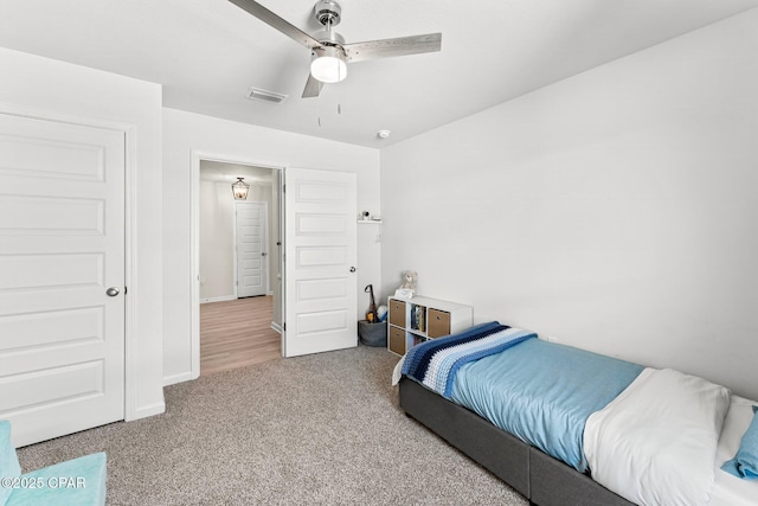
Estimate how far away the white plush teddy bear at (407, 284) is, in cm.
404.7
